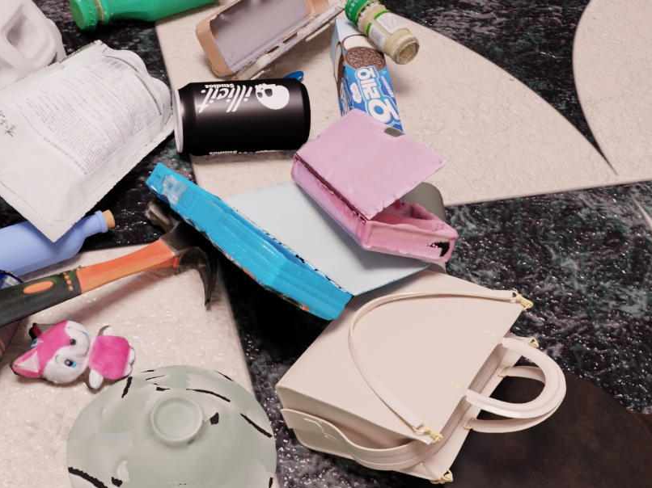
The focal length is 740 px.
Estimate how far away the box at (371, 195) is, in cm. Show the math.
Endpoints: (297, 150), (455, 245)
Physical span: about 17.6 cm
Apparent span = sqrt((455 - 297)^2 + (245 - 150)^2) = 184 px
Depth = focal length * physical span / apparent span = 740 * 17.6 / 184 = 70.8 cm
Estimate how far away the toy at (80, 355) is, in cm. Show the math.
Endpoints: (19, 355), (130, 373)
Physical span: about 10.0 cm
Apparent span = sqrt((130 - 19)^2 + (373 - 355)^2) = 112 px
Depth = focal length * physical span / apparent span = 740 * 10.0 / 112 = 66.1 cm
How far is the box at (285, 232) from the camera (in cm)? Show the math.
Endpoints: (158, 164), (371, 291)
Physical span: about 23.3 cm
Apparent span = sqrt((371 - 158)^2 + (291 - 164)^2) = 248 px
Depth = focal length * physical span / apparent span = 740 * 23.3 / 248 = 69.5 cm
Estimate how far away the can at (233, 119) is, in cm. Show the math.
Endpoints: (176, 122), (310, 110)
Physical span: about 15.1 cm
Apparent span = sqrt((310 - 176)^2 + (122 - 110)^2) = 135 px
Depth = focal length * physical span / apparent span = 740 * 15.1 / 135 = 82.8 cm
